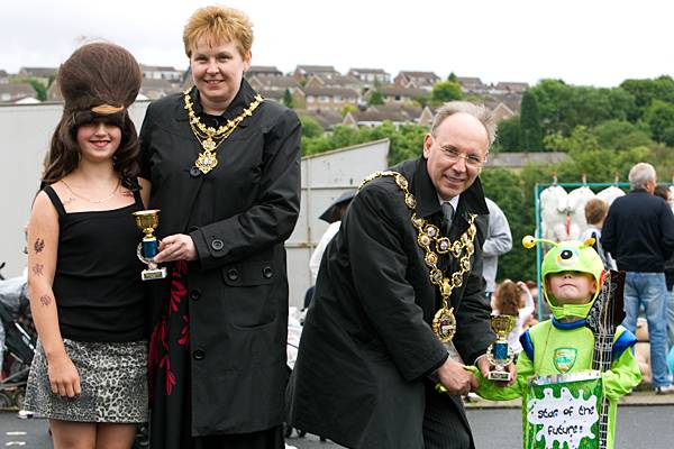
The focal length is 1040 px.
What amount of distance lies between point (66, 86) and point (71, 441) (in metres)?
1.34

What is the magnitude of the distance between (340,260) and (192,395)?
0.76 m

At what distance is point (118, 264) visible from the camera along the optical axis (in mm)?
3877

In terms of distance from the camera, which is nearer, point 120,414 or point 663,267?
point 120,414

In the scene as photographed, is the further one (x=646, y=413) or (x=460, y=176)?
(x=646, y=413)

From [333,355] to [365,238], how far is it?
473 mm

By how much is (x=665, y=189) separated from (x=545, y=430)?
246 inches

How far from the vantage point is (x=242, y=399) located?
3.99 m

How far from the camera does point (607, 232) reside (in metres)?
8.95

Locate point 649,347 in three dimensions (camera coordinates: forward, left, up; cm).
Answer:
(907, -273, -107)

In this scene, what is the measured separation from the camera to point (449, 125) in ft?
12.9

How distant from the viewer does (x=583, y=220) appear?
41.0 ft

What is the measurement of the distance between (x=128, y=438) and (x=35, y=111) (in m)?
9.30

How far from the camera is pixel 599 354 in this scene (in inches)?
159

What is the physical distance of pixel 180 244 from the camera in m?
3.84

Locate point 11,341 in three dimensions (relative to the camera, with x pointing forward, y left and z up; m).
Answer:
(8.22, 2.57, -0.93)

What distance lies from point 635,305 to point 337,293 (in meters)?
5.51

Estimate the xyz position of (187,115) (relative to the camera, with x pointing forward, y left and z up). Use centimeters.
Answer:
(411, 59, 43)

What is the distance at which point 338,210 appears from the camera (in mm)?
7809

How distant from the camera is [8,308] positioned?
814cm
